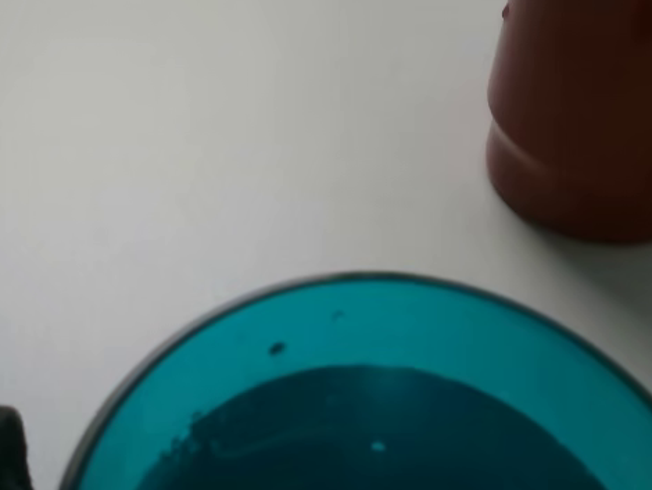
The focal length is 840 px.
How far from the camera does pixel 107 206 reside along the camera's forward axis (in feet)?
0.829

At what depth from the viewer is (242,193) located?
0.259m

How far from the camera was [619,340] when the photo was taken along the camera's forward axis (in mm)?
228

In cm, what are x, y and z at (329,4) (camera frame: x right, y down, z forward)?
(0.1, -9.5, 33.3)

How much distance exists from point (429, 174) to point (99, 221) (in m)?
0.103

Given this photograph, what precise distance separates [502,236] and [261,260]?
7.2cm

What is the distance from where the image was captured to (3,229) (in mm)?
244

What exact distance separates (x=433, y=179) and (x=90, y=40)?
13.9 centimetres

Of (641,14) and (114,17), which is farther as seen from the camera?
(114,17)

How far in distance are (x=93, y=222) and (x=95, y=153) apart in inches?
1.22

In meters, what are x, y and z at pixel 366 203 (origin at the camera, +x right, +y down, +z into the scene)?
(0.013, -0.013, 0.259)

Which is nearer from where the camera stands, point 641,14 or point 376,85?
point 641,14

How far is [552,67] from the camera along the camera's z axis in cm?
21.6

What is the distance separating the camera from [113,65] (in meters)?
0.300

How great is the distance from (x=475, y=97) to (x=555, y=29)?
0.293 ft

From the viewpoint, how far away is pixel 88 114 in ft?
0.923

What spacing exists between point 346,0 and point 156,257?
151mm

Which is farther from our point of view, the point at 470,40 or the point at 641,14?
the point at 470,40

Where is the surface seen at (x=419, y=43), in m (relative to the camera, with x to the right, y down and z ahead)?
(0.035, -0.076, 0.318)

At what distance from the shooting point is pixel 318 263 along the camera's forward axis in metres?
0.241

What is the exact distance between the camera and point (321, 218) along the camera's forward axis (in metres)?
0.253
